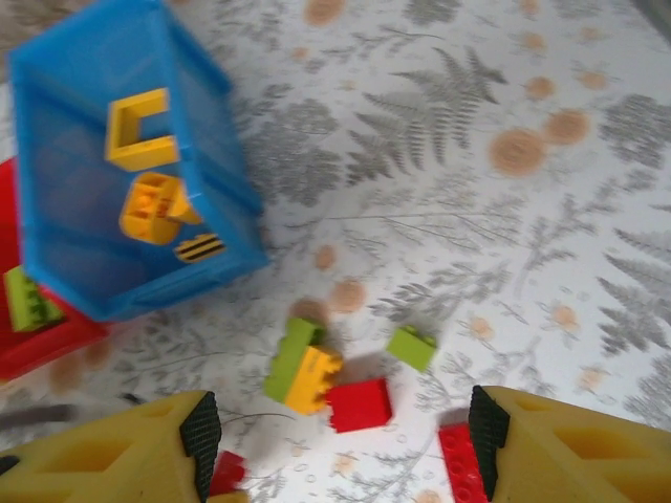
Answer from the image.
(1) Tell me how far into the scene the spot at x=601, y=74 sits, measured from the camera. (in meters) Roughly is fine. Tell me briefly.
Solution: The spot at x=601, y=74 has a depth from the camera of 0.31 meters.
(2) What's the range from the camera to the desk seen at x=472, y=157, in meters? Roughly is fine. Tell me briefly.
Solution: Measured from the camera, the desk seen at x=472, y=157 is 0.33 meters away.
(3) Range to the spot at x=523, y=477, in meters? Roughly is fine. Tell me briefly.
Solution: The camera is separated from the spot at x=523, y=477 by 0.07 meters.
(4) How far does the spot at x=27, y=332 lie from the point of view of this shot, in meters? Roughly is fine. Tell me briefly.
Solution: The camera sees the spot at x=27, y=332 at a depth of 0.40 meters.
